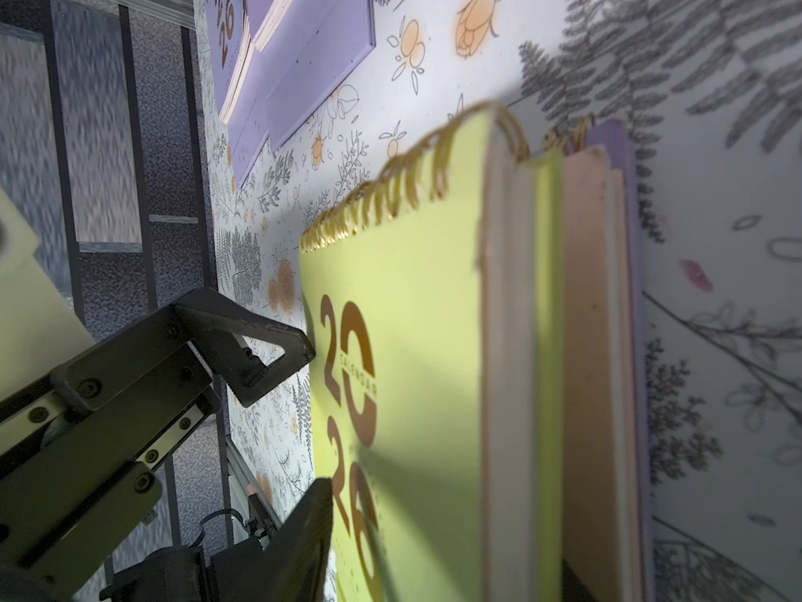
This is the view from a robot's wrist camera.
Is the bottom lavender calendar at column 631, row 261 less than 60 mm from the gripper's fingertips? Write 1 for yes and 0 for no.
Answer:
0
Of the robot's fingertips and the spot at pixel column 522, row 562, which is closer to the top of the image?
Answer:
the robot's fingertips
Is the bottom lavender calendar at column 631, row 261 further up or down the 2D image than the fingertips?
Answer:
up
